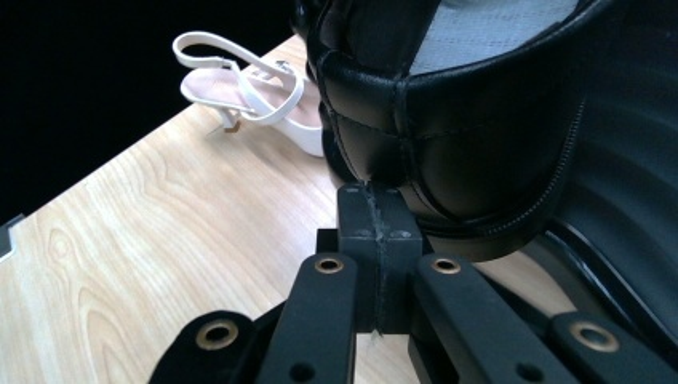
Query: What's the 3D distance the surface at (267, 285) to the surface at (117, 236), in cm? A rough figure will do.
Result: 18 centimeters.
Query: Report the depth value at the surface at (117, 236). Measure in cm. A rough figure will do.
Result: 34 centimeters.
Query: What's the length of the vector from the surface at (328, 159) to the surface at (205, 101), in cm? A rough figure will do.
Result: 20 centimeters.
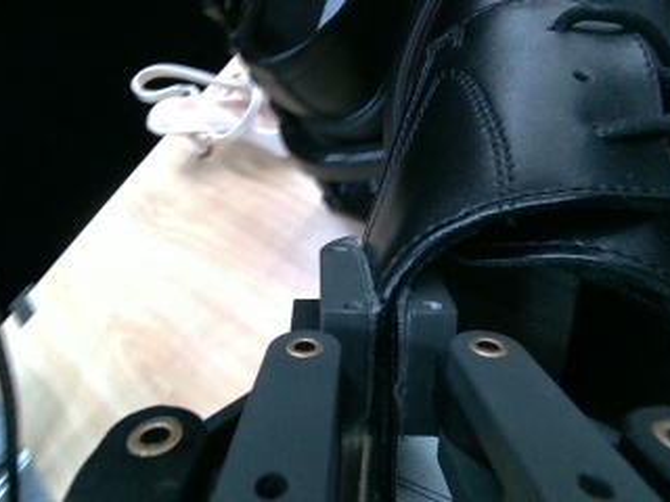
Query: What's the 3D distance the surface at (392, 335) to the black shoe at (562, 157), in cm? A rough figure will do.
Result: 5 centimeters.
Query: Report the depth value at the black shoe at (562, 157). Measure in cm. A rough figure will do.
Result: 9 centimeters.
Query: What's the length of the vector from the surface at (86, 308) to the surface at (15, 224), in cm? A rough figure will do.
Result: 60 centimeters.
